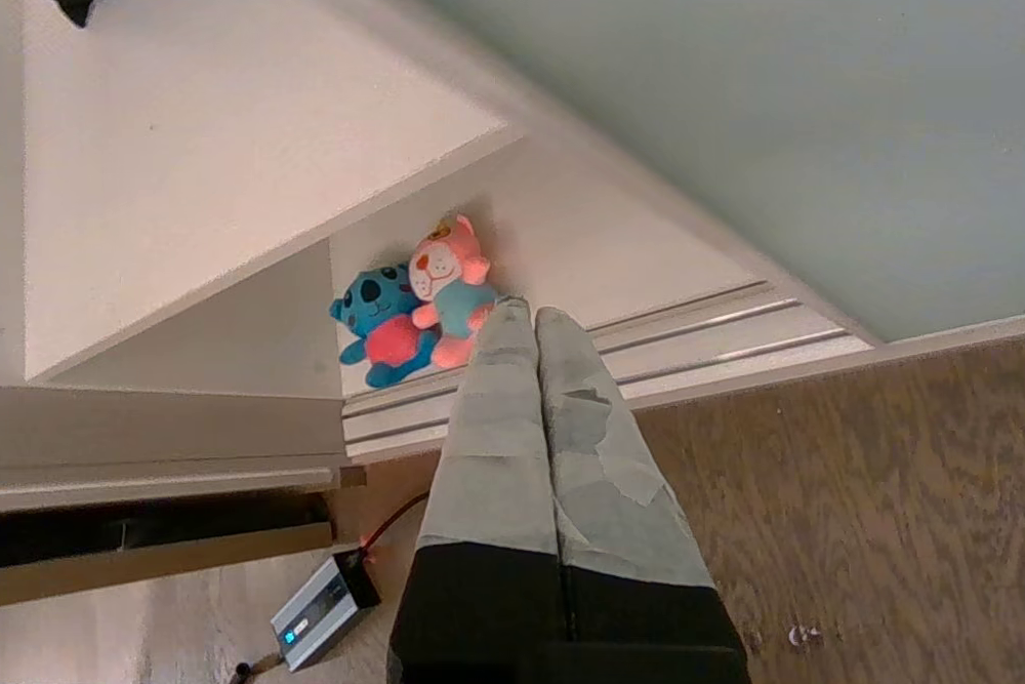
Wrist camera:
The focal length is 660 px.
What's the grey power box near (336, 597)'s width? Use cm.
Close to 11.1 cm.
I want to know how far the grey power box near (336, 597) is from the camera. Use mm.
It's 1085 mm away.
